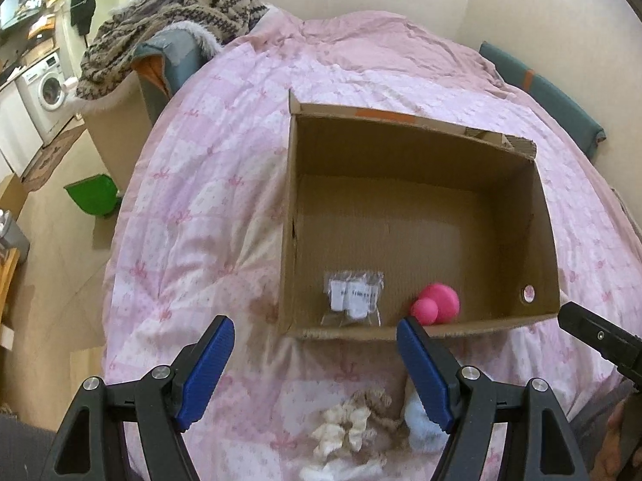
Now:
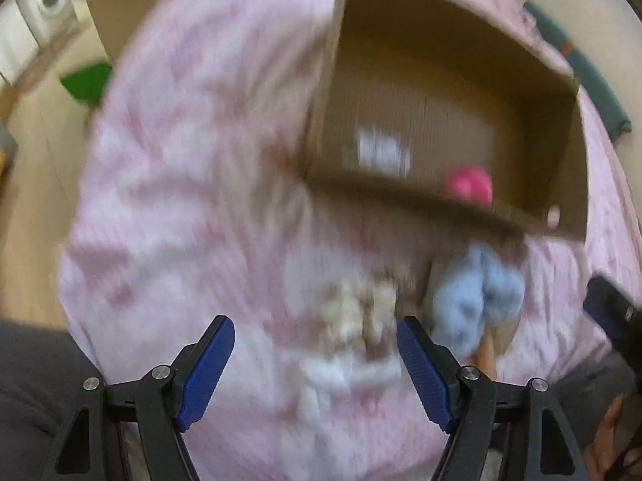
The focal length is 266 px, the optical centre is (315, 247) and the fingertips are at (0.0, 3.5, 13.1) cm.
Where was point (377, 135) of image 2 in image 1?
[346, 279]
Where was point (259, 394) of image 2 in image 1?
out of view
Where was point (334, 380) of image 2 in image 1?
out of view
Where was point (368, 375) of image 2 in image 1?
[353, 475]
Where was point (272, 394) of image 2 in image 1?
out of view
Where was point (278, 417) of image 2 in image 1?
out of view
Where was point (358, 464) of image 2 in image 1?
out of view
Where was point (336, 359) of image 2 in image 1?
[326, 466]
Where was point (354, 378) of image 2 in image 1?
[342, 478]
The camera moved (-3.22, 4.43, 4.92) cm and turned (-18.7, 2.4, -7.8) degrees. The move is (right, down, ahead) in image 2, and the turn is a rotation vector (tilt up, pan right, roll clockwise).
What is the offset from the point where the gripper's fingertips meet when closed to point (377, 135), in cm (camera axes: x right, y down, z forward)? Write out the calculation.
In image 1: (346, 279)
Lens distortion: too large to triangulate
Depth by eye: about 22.5 cm
Right of the camera: about 5.7 cm
Down from the camera: about -10.4 cm
Offset = (right, down, depth) - fingertips = (5.7, -10.4, 22.5) - (0.0, 3.5, 13.1) = (5.7, -13.9, 9.4) cm
Is that point where the fingertips would close? no
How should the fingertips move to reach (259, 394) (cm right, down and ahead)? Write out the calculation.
In image 1: out of view, so can't triangulate
Depth by eye: about 15.7 cm
Right of the camera: about -3.8 cm
Down from the camera: about 10.0 cm
Offset = (right, down, depth) - fingertips = (-3.8, 10.0, 15.7) - (0.0, 3.5, 13.1) = (-3.8, 6.5, 2.6) cm
Is that point where the fingertips would close? no
